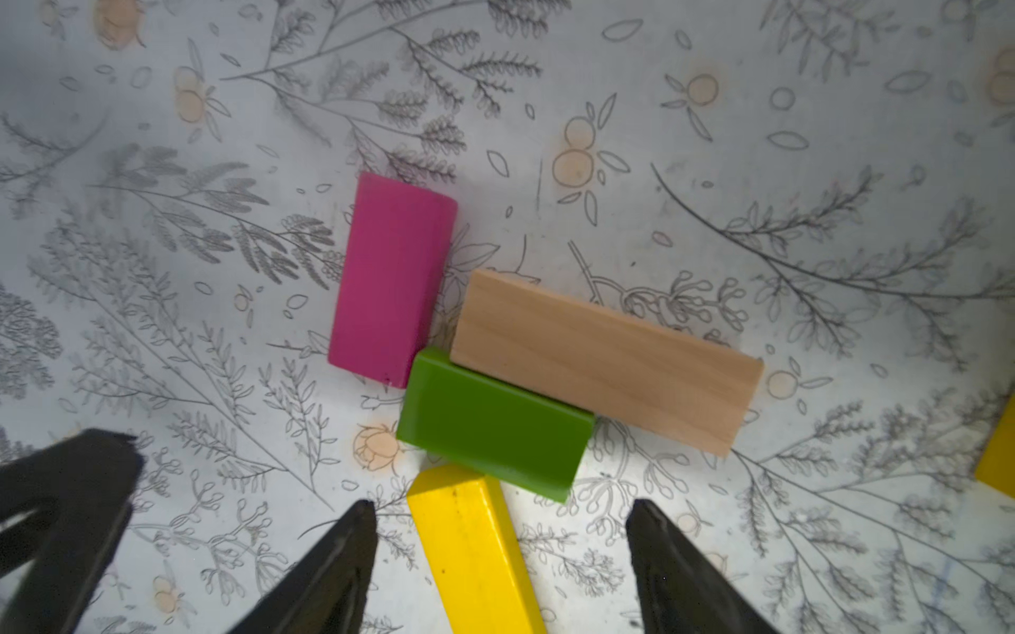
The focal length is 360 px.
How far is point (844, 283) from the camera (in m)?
0.108
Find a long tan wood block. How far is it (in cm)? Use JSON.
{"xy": [605, 361], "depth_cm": 10.8}
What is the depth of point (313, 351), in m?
0.135
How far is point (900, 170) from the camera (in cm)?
10.2
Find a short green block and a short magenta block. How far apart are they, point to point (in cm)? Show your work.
Short green block: pixel (494, 426), depth ≈ 11.6 cm
Short magenta block: pixel (393, 282), depth ≈ 11.3 cm
Offset across the image ≈ 5.4 cm
Depth offset = 11.6 − 11.3 = 0.3 cm
Total distance = √(offset across the image² + depth offset²) = √(5.4² + 0.3²) = 5.4 cm
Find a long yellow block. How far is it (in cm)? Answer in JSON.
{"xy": [474, 548], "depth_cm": 12.3}
